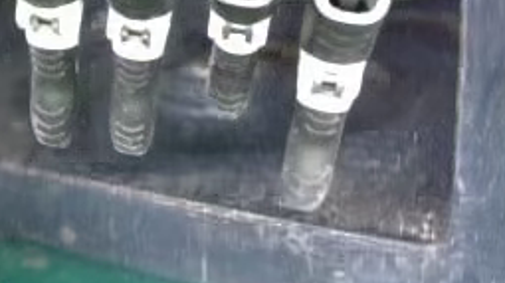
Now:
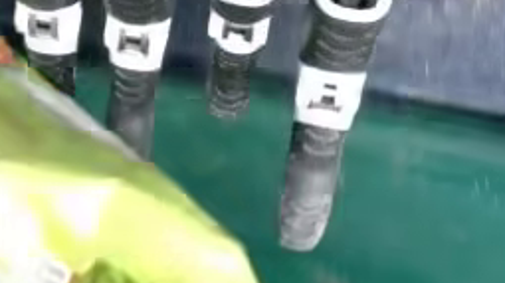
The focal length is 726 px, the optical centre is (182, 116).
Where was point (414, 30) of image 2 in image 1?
[371, 279]
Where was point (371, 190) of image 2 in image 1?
out of view
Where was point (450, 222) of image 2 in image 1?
out of view
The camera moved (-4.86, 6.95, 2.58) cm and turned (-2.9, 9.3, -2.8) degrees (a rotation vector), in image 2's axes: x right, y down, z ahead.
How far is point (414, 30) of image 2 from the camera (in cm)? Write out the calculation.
Match in image 1: (371, 279)
Lens distortion: too large to triangulate
Estimated depth ~ 21.1 cm
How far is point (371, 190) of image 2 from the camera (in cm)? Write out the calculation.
Match in image 1: out of view, so can't triangulate
Estimated depth ~ 18.6 cm
